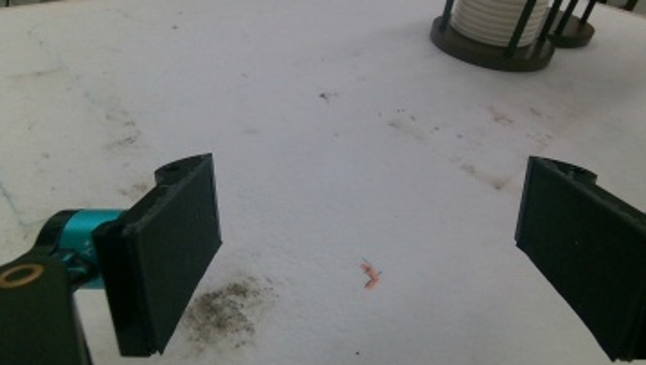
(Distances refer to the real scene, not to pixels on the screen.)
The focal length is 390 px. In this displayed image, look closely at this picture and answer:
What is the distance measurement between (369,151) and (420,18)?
24.7 cm

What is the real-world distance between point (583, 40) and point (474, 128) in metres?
0.231

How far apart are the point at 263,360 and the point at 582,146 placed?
225 millimetres

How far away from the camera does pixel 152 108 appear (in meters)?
0.227

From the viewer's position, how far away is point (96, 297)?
5.02 inches

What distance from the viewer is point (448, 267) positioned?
0.517ft

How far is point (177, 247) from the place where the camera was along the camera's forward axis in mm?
79

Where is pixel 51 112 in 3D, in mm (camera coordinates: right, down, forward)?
(-148, -39, 215)

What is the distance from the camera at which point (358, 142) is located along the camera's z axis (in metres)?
0.217

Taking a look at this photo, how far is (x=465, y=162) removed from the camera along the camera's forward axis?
212mm

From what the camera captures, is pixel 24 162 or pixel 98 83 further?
pixel 98 83

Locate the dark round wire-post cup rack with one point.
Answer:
(492, 42)

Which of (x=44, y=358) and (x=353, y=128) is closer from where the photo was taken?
(x=44, y=358)

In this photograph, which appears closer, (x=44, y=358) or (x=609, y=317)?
(x=44, y=358)

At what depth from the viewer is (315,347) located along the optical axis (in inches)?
5.05

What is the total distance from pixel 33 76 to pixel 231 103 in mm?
125

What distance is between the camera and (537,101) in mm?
276

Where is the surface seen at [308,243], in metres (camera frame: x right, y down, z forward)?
(-0.006, 0.025, 0.161)
